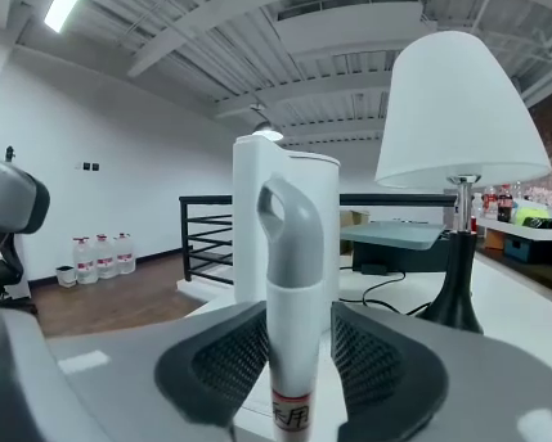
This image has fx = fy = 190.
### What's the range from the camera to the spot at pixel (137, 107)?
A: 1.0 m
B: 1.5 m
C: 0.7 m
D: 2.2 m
D

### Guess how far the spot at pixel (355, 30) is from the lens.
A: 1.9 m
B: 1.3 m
B

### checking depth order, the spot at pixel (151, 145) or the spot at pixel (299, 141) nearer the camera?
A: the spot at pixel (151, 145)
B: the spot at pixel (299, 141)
A

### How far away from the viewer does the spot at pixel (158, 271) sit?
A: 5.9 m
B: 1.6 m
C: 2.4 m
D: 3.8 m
C

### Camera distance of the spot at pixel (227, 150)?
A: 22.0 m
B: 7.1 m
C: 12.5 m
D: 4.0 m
D

